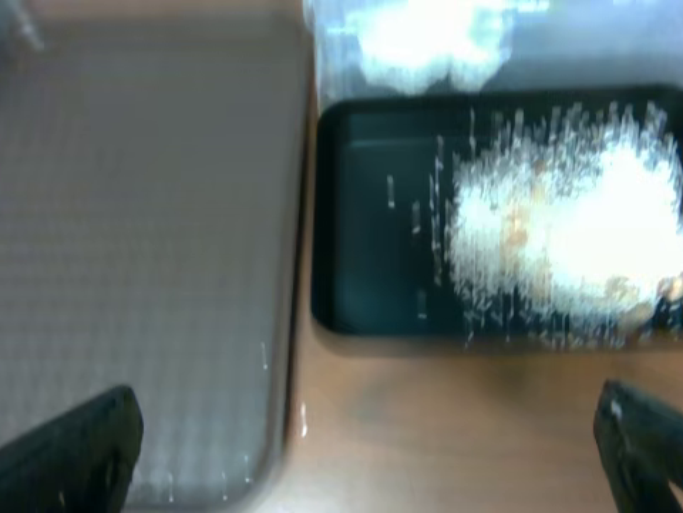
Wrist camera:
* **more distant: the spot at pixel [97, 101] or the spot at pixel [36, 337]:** The spot at pixel [97, 101].
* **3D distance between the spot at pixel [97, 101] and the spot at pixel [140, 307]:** 199mm.
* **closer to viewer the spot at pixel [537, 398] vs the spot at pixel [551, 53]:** The spot at pixel [537, 398].
